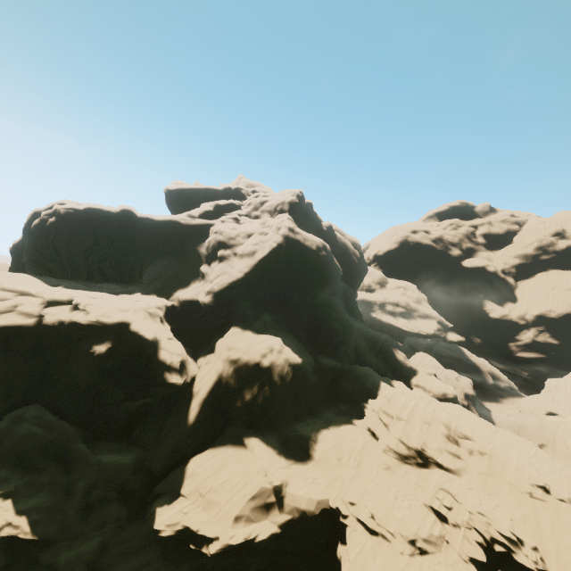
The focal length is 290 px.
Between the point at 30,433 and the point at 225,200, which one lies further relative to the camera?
the point at 225,200

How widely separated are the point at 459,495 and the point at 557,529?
527 cm

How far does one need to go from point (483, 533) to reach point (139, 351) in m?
27.8

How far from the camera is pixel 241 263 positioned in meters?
39.6

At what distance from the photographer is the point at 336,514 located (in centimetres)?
1969

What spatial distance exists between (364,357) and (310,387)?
1687 centimetres

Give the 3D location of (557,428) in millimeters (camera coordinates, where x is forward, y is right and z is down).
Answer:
(50469, 48024, 25313)

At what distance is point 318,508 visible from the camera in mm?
19859

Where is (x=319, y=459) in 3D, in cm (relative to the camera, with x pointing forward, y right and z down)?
(2408, 290, 1463)

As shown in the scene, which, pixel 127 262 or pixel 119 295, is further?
pixel 127 262

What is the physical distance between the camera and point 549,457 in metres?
31.0

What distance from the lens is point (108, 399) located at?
23797mm

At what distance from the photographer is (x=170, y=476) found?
2130cm

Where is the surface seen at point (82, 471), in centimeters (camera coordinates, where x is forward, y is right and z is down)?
(2102, -1494, 1369)

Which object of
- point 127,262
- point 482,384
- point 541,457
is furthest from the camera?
point 482,384

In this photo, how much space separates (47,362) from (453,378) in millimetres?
72873

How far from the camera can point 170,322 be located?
33906 millimetres

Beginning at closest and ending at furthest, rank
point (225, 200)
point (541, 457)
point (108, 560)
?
point (108, 560) → point (541, 457) → point (225, 200)

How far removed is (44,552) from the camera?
16625 millimetres

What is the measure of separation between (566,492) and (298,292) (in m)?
30.8

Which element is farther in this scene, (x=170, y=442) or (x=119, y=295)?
(x=119, y=295)

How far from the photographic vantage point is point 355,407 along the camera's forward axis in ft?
105

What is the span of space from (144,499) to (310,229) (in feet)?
149
